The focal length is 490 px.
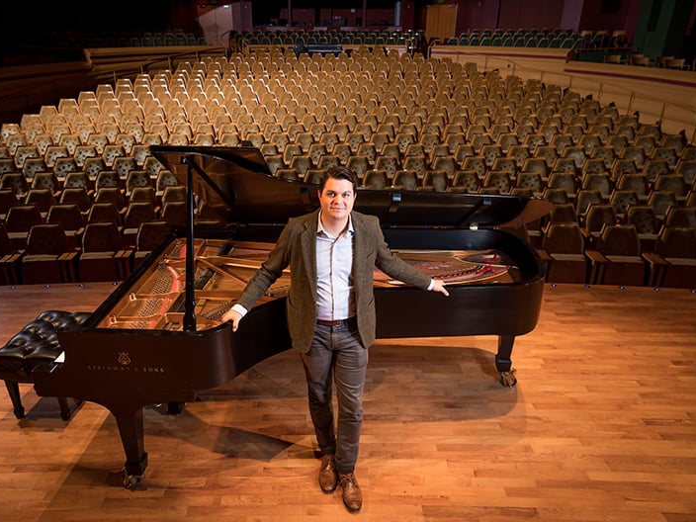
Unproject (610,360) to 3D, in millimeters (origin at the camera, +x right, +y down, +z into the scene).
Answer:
(1461, 554, 2806)

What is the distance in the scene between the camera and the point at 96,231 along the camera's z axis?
141 inches

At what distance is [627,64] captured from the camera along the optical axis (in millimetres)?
9077

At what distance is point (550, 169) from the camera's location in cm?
536

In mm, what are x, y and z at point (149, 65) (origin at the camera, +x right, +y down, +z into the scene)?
(-4863, -4787, 11957)

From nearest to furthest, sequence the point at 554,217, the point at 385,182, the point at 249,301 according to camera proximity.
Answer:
the point at 249,301 < the point at 554,217 < the point at 385,182

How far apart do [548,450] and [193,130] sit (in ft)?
18.3

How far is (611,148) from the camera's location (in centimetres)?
566

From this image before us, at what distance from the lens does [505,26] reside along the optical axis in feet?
57.3

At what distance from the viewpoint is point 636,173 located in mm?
4996

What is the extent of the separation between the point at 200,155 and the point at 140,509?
4.50ft

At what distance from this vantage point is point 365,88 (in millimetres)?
8891

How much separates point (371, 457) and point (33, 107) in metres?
8.85

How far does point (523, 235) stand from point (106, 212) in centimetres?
310

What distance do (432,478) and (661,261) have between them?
2645mm

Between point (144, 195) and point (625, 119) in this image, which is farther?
point (625, 119)

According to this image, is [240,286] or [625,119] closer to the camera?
[240,286]

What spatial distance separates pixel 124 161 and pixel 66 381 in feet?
13.0

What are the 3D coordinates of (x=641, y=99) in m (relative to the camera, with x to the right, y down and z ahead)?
(4.73, -2.61, 8.15)

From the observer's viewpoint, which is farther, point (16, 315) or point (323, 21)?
point (323, 21)

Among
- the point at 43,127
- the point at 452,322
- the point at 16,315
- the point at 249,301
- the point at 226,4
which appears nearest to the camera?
the point at 249,301

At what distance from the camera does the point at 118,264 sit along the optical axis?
353 cm

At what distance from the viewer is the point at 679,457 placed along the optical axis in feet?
7.09
